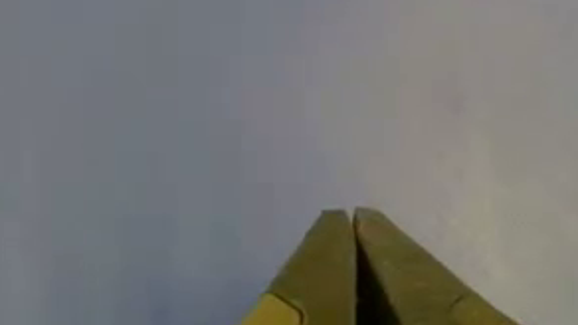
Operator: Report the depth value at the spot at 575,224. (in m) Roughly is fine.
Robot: I'd say 0.17m.
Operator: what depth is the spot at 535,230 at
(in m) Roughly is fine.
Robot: Roughly 0.17m from the viewpoint.
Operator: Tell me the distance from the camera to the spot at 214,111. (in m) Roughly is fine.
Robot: Roughly 0.18m.
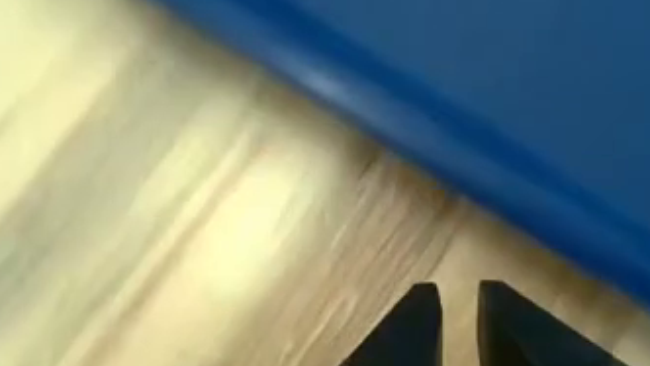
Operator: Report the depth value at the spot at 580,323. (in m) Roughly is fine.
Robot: I'd say 0.14m.
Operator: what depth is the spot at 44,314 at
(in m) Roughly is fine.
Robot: Roughly 0.14m from the viewpoint.
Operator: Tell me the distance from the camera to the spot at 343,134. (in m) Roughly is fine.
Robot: Roughly 0.15m.
